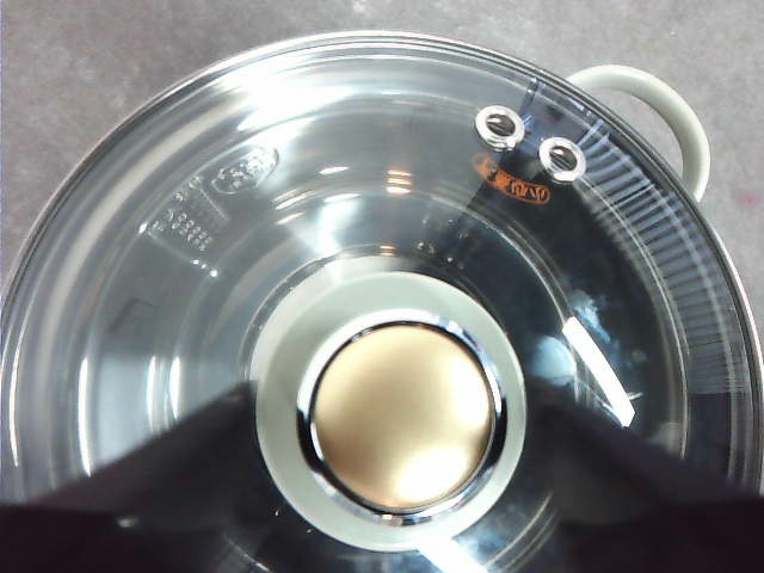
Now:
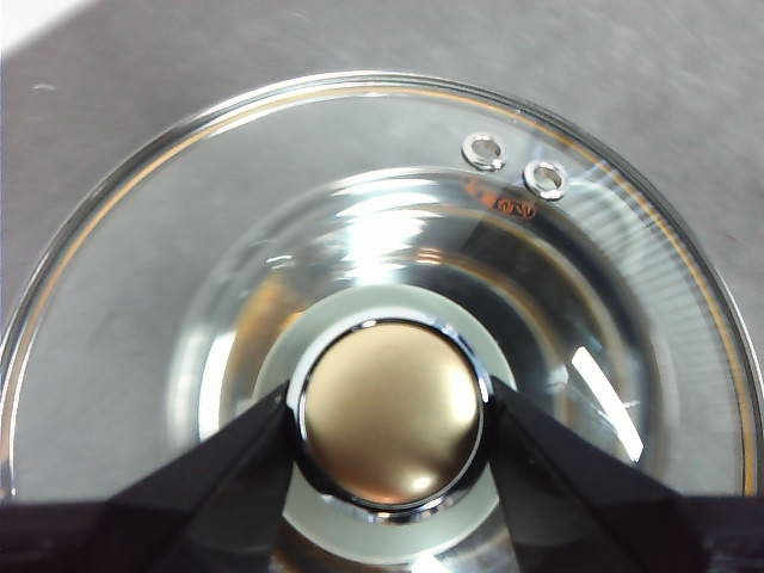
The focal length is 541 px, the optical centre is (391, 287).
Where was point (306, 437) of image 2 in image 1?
moved
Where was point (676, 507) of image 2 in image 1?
on the gripper
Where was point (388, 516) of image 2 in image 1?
moved
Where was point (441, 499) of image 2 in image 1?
moved
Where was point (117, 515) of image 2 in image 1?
on the gripper
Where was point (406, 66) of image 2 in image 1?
out of view
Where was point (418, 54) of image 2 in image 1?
out of view
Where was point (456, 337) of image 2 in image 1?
moved
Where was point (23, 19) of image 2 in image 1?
out of view
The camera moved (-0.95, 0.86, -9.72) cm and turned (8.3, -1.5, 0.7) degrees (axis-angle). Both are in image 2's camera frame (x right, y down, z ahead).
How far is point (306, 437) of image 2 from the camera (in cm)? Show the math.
In image 1: it moved, so can't triangulate
Estimated depth ≈ 10.6 cm
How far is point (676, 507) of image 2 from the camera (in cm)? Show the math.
In image 1: it moves with the camera, so can't triangulate
Estimated depth ≈ 5.7 cm
